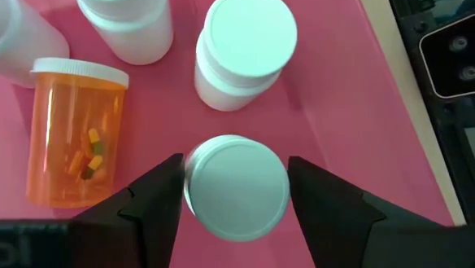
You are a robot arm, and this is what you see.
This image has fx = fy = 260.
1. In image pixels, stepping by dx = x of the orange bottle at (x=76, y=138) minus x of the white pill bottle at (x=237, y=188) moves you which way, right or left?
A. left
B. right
A. left
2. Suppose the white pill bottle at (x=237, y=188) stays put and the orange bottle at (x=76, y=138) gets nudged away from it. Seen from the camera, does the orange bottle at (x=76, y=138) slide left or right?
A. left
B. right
A. left
